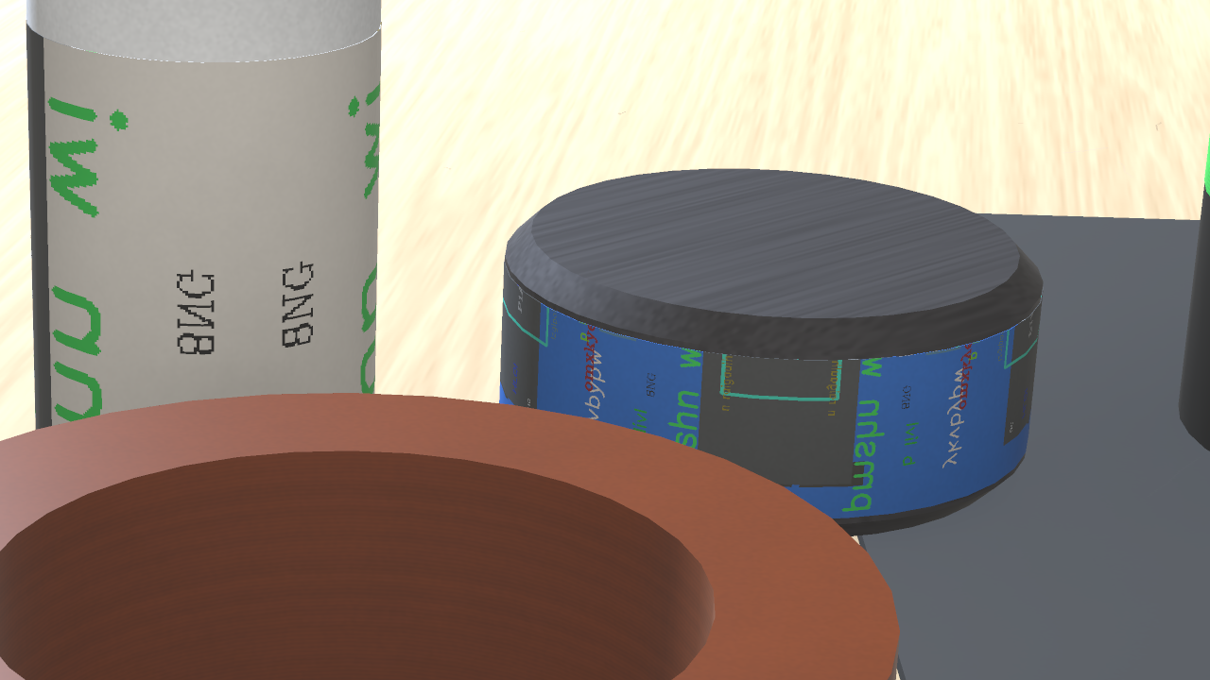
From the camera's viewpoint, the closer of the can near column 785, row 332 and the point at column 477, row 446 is the point at column 477, row 446.
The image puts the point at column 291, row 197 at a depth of 361 millimetres.
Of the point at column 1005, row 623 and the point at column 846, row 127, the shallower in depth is the point at column 1005, row 623.
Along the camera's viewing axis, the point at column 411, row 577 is 342 millimetres out.
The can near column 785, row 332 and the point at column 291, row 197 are 90 millimetres apart.
